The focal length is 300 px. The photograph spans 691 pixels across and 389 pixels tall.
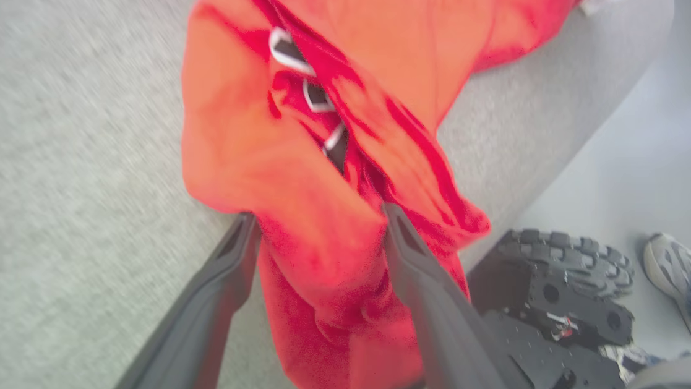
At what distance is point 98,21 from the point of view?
0.465 feet

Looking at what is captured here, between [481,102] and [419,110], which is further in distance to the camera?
[481,102]

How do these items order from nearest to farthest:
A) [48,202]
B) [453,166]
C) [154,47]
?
[48,202] → [154,47] → [453,166]

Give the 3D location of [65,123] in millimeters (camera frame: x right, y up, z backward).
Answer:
(-127, 32, -130)

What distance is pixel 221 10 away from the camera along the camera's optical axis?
126mm

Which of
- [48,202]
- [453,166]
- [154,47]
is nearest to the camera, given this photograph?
[48,202]

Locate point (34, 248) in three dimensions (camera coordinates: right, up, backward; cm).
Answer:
(-12.9, -2.3, -11.7)

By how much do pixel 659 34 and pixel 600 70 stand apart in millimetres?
111

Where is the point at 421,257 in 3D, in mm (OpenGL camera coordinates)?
(20, -17, -83)

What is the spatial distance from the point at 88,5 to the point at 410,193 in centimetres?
18.3

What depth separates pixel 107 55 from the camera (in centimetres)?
14.0

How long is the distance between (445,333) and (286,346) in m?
0.096

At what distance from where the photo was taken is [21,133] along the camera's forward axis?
4.88 inches

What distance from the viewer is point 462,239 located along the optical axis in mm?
135

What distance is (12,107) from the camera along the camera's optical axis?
125 millimetres

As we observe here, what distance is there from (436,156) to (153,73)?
14.2 centimetres

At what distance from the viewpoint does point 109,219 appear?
5.01 inches

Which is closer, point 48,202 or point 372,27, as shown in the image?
point 48,202

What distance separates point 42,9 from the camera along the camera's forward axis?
135 millimetres

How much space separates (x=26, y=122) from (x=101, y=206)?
5.2 centimetres

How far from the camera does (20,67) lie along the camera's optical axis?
13.0 cm

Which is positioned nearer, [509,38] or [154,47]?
[154,47]

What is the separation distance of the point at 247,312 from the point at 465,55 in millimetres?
182
